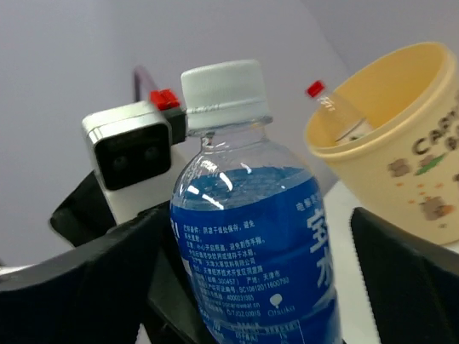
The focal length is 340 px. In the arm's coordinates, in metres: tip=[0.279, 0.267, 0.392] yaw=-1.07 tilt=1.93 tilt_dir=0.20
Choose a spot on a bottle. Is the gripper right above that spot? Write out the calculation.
Bottle: pixel (249, 226)
Spot straight below the gripper: (256, 210)
Offset right in the image ≈ 0.005 m, after correcting for the viewing angle (in raw pixels, the point is left of the landing spot)
Offset up in the image ≈ -0.029 m
Image right, in the arm's axes = (cos(yaw), sin(yaw)) = (cos(-1.07), sin(-1.07)) = (0.480, -0.877)
Image up, in the arm's axes = (-sin(yaw), cos(yaw)) = (0.877, 0.480)
Move = offset right * image right + offset up * image up = 0.005 * (0.480, -0.877) + (-0.029) * (0.877, 0.480) = (-0.023, -0.018) m
New position = tip + move = (0.279, 0.267) + (-0.023, -0.018) = (0.256, 0.249) m
Distance to move = sqrt((-0.023)^2 + (-0.018)^2) = 0.029 m
Lined up (within 0.02 m)? 0.029 >= 0.02, so no
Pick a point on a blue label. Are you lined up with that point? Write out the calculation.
Blue label: pixel (257, 259)
Spot straight below the gripper: (256, 210)
Offset right in the image ≈ 0.000 m
Offset up in the image ≈ -0.032 m
Image right, in the arm's axes = (cos(yaw), sin(yaw)) = (cos(-1.07), sin(-1.07)) = (0.480, -0.877)
Image up, in the arm's axes = (-sin(yaw), cos(yaw)) = (0.877, 0.480)
Move = offset right * image right + offset up * image up = 0.000 * (0.480, -0.877) + (-0.032) * (0.877, 0.480) = (-0.028, -0.015) m
New position = tip + move = (0.279, 0.267) + (-0.028, -0.015) = (0.251, 0.252) m
Distance to move = sqrt((-0.028)^2 + (-0.015)^2) = 0.032 m
Lined up (within 0.02 m)? 0.032 >= 0.02, so no
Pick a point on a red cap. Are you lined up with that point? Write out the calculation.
Red cap: pixel (164, 99)
Spot straight below the gripper: (256, 210)
Offset right in the image ≈ -0.026 m
Offset up in the image ≈ 0.084 m
Image right, in the arm's axes = (cos(yaw), sin(yaw)) = (cos(-1.07), sin(-1.07)) = (0.480, -0.877)
Image up, in the arm's axes = (-sin(yaw), cos(yaw)) = (0.877, 0.480)
Move = offset right * image right + offset up * image up = -0.026 * (0.480, -0.877) + 0.084 * (0.877, 0.480) = (0.061, 0.063) m
New position = tip + move = (0.279, 0.267) + (0.061, 0.063) = (0.340, 0.330) m
Distance to move = sqrt(0.061^2 + 0.063^2) = 0.088 m
Lined up (within 0.02 m)? 0.088 >= 0.02, so no
